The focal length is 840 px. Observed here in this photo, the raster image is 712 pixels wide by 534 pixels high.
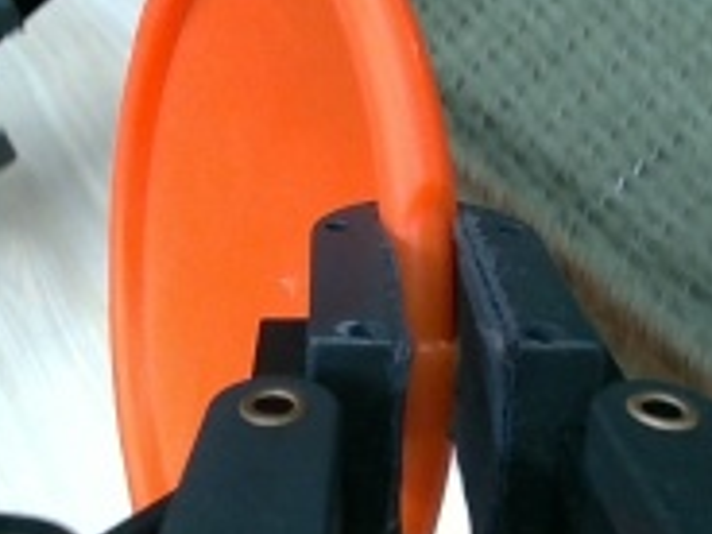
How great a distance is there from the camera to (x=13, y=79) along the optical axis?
1.859ft

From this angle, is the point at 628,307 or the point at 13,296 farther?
the point at 13,296

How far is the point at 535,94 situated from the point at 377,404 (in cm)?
32.8

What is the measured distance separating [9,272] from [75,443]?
127mm

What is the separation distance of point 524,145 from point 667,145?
5.9 cm

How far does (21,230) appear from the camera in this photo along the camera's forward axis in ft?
1.602

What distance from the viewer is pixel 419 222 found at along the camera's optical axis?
0.311ft

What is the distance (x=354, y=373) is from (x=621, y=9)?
0.356 meters

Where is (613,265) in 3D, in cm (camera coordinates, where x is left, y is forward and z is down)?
(-10.0, 33.0, -0.1)

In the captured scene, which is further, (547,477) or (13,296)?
(13,296)

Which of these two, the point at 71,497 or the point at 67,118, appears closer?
the point at 71,497

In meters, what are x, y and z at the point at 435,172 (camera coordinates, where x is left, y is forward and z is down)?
(-0.009, 0.096, -0.011)

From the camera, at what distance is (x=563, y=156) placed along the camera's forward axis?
1.183 feet

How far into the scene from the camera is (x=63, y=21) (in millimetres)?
572

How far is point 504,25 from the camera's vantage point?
40.6cm

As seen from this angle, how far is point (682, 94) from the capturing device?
13.86 inches

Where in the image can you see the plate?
(261, 168)

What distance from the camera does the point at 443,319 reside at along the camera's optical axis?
0.094m
